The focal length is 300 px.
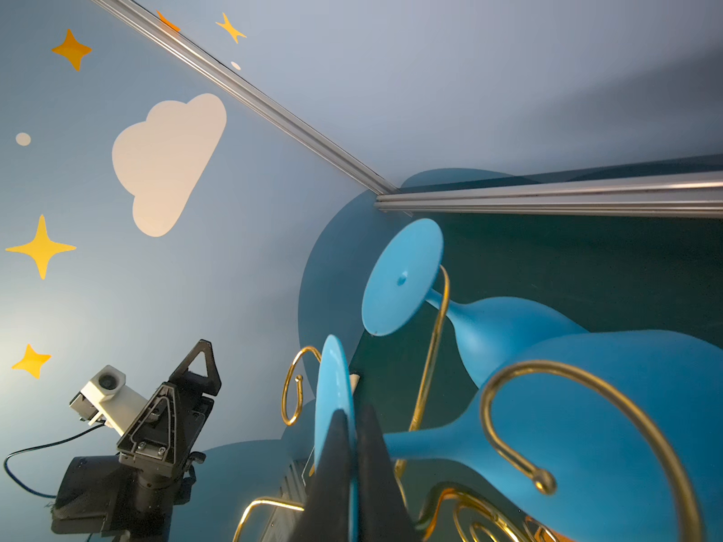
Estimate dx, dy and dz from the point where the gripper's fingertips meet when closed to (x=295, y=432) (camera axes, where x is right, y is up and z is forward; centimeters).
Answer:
(-18.3, -37.7, 77.6)

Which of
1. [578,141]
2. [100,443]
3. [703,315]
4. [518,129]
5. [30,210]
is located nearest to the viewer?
[703,315]

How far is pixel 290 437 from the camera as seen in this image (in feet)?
2.85

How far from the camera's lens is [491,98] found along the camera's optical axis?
380 millimetres

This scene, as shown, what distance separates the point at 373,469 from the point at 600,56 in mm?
367

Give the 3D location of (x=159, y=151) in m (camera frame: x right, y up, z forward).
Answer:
(-0.436, 0.241, 0.618)

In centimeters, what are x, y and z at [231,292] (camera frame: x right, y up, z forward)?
(-32.1, -4.5, 73.4)

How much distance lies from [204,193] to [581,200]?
69.8cm

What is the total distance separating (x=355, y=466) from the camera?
0.248 feet

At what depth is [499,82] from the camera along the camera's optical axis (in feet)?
1.15

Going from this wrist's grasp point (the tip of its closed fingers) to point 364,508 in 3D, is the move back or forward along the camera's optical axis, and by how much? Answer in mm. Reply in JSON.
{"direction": "back", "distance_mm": 34}

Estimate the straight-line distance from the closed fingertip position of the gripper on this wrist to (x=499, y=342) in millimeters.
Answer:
143

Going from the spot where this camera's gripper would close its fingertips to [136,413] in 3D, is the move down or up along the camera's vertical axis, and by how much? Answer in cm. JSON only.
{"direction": "down", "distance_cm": 11.3}

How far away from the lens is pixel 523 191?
460mm

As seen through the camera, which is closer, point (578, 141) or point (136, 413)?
point (136, 413)

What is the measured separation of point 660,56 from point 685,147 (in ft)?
0.41

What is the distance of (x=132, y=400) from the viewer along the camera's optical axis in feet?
1.19

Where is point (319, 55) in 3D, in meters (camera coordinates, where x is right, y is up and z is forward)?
(-0.065, 0.310, 0.448)

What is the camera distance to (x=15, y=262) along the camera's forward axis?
54.6 centimetres

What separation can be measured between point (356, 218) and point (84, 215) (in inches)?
24.16

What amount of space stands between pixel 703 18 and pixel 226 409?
3.116 ft

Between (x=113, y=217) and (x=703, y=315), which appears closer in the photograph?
(x=703, y=315)

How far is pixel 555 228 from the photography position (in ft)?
1.58

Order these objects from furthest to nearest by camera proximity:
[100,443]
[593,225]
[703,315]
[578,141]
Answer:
[100,443], [593,225], [578,141], [703,315]

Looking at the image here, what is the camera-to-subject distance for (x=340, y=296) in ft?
2.85

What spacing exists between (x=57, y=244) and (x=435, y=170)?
77.6 cm

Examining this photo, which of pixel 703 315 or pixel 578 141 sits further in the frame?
pixel 578 141
